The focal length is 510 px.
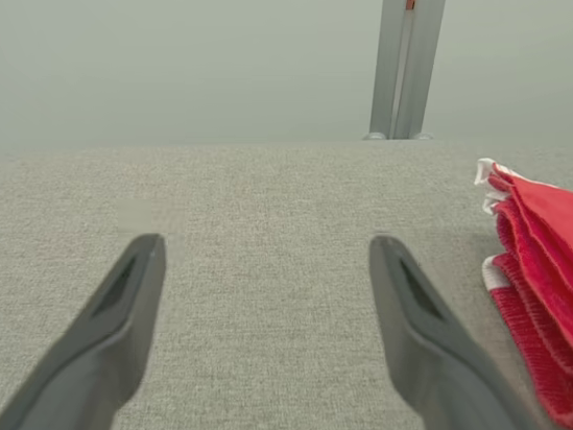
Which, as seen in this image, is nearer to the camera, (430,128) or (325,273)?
(325,273)

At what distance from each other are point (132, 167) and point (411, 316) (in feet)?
1.173

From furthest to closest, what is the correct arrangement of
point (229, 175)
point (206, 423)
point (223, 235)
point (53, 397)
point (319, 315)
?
point (229, 175) → point (223, 235) → point (319, 315) → point (206, 423) → point (53, 397)

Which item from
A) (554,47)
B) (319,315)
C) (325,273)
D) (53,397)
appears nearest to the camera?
(53,397)

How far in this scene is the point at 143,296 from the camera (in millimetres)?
87

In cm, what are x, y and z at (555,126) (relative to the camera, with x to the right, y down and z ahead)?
(39.8, -13.1, 78.1)

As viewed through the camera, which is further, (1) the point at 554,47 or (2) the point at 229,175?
(1) the point at 554,47

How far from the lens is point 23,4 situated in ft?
2.111

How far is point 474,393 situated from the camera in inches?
2.91

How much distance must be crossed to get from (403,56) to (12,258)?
1.925 feet

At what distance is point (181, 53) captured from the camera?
0.695 meters

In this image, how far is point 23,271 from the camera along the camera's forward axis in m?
0.291

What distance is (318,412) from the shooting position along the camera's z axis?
218 millimetres

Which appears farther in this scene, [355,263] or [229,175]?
[229,175]

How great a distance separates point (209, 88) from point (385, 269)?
0.666 meters

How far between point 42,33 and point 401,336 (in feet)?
2.370

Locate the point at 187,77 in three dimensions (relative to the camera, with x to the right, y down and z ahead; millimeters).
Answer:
(-140, -194, 713)

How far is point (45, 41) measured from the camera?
67.0 cm

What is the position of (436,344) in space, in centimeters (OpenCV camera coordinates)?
(2.4, 2.1, 8.3)

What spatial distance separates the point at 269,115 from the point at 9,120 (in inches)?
15.16

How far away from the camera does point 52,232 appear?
0.326 m

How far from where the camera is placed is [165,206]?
35.1 centimetres

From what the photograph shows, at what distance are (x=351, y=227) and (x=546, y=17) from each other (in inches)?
21.45
